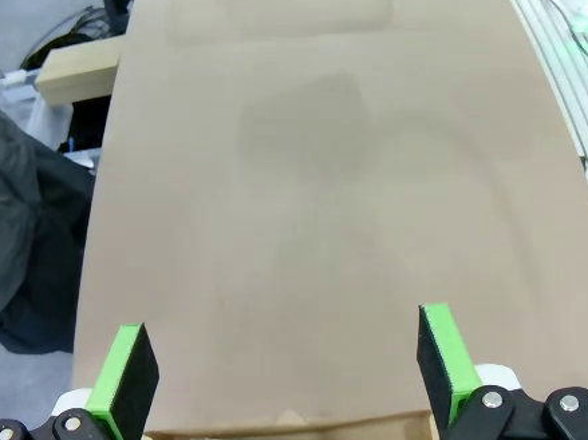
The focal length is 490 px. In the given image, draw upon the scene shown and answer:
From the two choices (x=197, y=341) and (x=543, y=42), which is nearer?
(x=197, y=341)

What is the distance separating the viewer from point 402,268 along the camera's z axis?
49.1cm

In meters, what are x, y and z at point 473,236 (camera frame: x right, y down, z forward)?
(0.193, 0.019, 0.500)

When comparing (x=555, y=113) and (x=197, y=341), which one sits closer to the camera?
(x=197, y=341)

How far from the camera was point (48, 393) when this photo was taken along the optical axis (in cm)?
131.4

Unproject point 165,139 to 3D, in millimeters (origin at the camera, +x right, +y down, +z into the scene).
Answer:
(-158, -98, 578)

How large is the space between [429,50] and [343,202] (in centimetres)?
26.3

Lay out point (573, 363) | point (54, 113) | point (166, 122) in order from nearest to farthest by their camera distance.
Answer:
point (573, 363) < point (166, 122) < point (54, 113)

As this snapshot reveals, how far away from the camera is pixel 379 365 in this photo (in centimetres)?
45.0

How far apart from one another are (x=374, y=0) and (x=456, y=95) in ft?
0.673

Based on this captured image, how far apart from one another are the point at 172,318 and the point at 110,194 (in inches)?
6.86

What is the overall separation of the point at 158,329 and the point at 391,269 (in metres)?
0.246

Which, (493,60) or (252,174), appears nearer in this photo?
(252,174)

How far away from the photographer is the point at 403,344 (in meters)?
0.458

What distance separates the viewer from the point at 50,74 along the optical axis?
1555 mm

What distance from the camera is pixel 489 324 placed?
1.503 ft

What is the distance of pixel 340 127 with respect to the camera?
57.0 cm

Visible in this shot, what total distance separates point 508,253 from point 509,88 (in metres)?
0.233

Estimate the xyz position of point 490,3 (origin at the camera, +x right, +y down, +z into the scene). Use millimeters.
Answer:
(305, -327, 653)

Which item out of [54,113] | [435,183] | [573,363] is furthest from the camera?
[54,113]

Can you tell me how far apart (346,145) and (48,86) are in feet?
4.726

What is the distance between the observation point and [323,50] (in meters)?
0.625

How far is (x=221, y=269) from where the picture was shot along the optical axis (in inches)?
19.78
